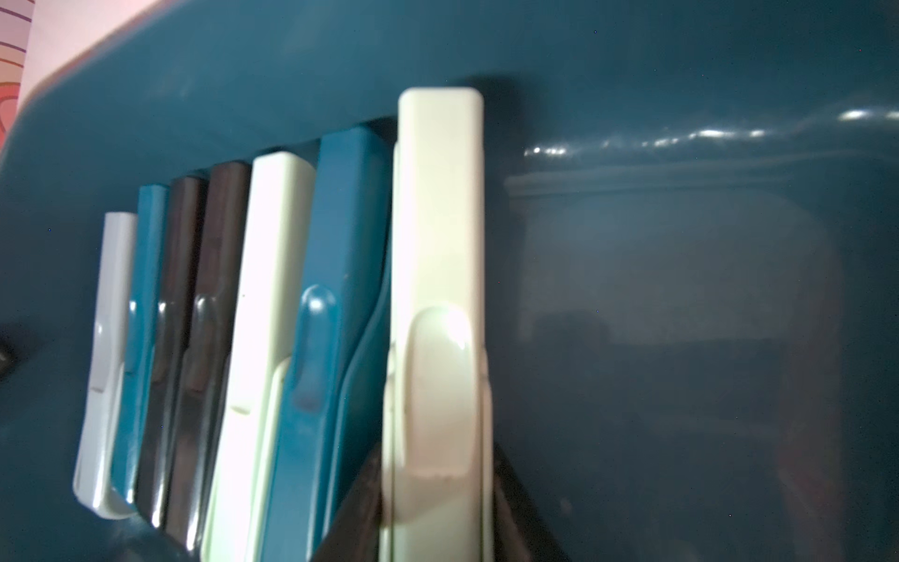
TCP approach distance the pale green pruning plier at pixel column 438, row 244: 0.011 metres.
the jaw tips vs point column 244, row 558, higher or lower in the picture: Higher.
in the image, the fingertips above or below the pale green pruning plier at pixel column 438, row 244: Below.
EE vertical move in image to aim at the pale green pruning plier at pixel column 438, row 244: Up.
